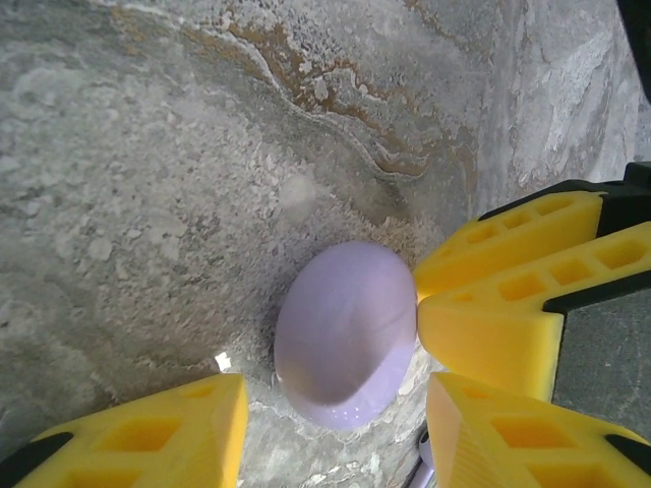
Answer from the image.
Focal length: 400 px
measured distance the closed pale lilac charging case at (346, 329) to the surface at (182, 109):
0.059 m
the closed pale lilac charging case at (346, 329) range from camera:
0.094 m
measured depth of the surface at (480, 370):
0.102 m
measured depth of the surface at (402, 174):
0.135 m
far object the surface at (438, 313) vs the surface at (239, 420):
the surface at (438, 313)
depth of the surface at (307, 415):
0.098 m
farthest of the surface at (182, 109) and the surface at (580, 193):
the surface at (580, 193)
